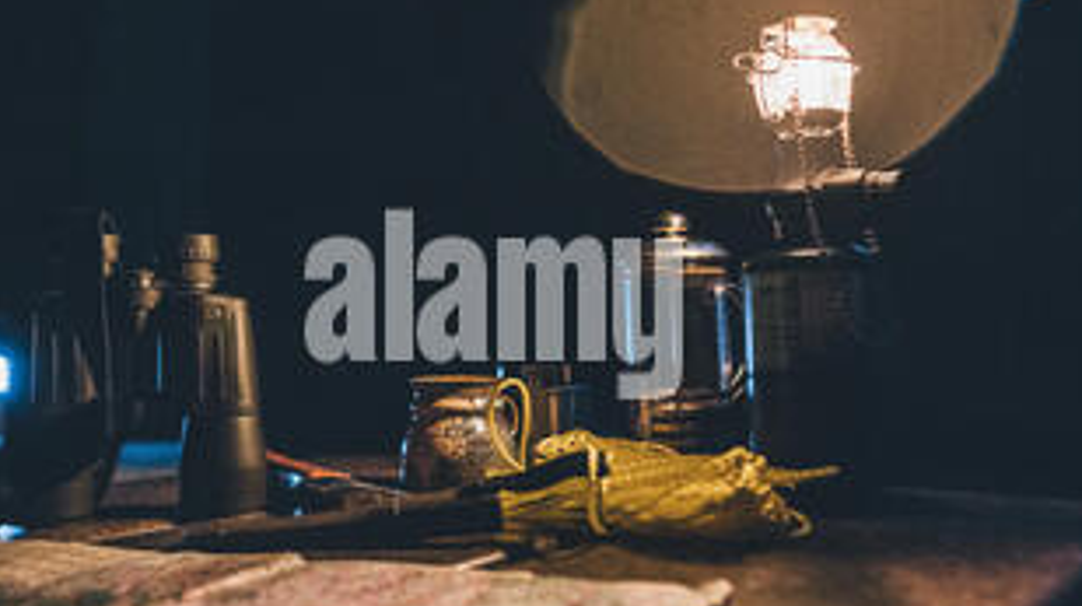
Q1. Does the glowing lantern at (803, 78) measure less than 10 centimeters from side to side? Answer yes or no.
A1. Yes.

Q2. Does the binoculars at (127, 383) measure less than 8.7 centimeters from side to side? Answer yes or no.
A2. No.

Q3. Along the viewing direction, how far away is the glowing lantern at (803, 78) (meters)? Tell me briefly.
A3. From where the picture was taken, the glowing lantern at (803, 78) is about 0.667 meters away.

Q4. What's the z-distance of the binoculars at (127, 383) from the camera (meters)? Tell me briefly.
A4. The binoculars at (127, 383) has a depth from the camera of 0.623 meters.

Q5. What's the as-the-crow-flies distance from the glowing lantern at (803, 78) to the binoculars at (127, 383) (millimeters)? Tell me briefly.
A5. The glowing lantern at (803, 78) and the binoculars at (127, 383) sit about 497 millimeters from each other.

